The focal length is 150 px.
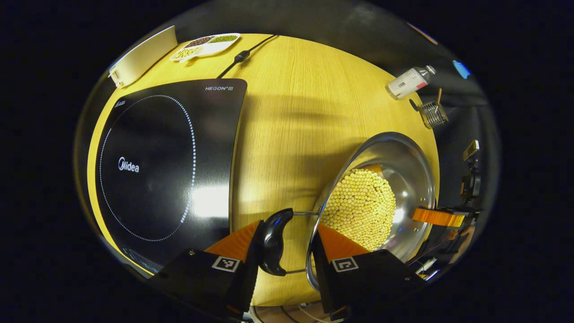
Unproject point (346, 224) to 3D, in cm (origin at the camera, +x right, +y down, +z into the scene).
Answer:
(8.3, 9.5, 17.6)

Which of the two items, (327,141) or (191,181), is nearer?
(191,181)

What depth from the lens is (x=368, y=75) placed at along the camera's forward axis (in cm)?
26.3

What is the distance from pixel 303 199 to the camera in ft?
0.586

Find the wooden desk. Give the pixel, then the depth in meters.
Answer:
[287,125], 0.188 meters

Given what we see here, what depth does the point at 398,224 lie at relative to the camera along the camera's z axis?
0.187 m

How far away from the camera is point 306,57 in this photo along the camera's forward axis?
22.2 cm

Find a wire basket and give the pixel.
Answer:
(432, 113)

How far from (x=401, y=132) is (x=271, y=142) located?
291 mm

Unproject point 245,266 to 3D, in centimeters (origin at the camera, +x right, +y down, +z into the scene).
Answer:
(-2.7, 7.2, 6.6)

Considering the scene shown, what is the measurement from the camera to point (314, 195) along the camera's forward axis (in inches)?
7.19

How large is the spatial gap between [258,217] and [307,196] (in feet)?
0.226

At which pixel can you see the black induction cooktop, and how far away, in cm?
(166,157), 10.5 cm

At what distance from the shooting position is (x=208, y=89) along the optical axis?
12.2 cm

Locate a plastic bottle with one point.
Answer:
[410, 81]

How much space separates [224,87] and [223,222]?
16.2 cm

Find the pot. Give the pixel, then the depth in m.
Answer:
(381, 197), 0.192 m

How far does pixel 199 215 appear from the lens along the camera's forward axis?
10.9cm

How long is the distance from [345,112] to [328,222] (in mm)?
198

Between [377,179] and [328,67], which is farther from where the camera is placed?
[328,67]

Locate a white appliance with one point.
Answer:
(143, 56)

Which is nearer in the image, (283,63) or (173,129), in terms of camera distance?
(173,129)

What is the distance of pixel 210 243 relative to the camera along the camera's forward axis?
0.107 m
